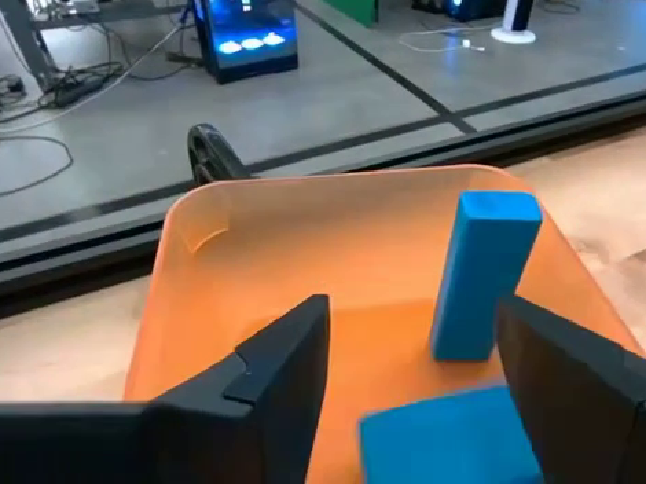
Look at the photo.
Horizontally, the orange tray at <217, 279> is offset from the gripper to the left.
The approach depth from the fingertips to the orange tray at <217, 279> is about six centimetres.
